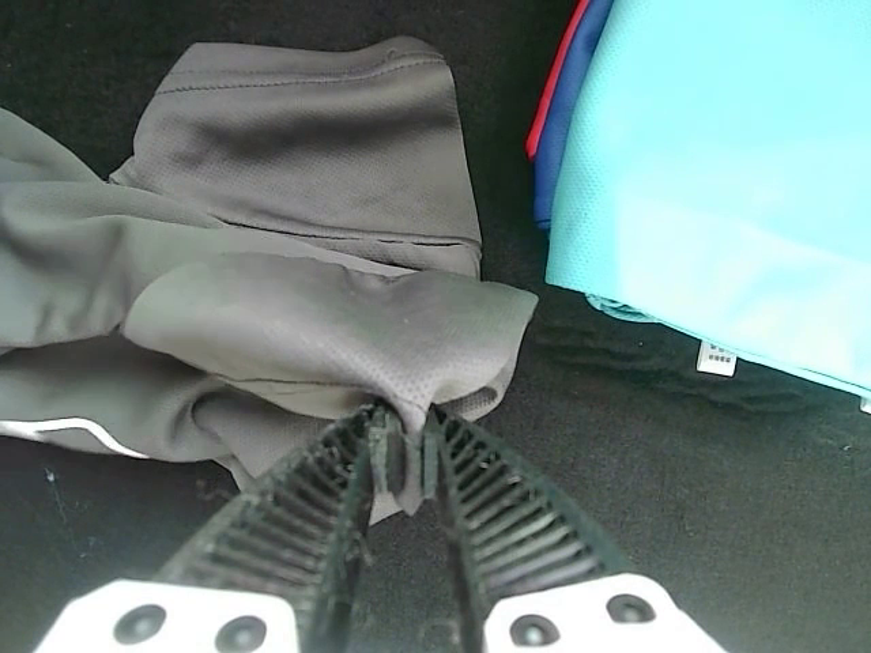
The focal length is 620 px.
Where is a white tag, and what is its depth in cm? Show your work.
Position in the image: (715, 361)
Edge pixels: (698, 355), (735, 363)
Size in pixels = sqrt((735 - 698)^2 + (363 - 355)^2) = 38 px
True size ≈ 1.4 cm
Depth = focal length * true size / size in pixels = 620 * 1.4 / 38 = 22.8 cm
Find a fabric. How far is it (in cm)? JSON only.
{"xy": [712, 207], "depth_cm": 19.1}
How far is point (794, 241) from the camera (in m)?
0.196
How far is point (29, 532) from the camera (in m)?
0.247
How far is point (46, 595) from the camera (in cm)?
25.0
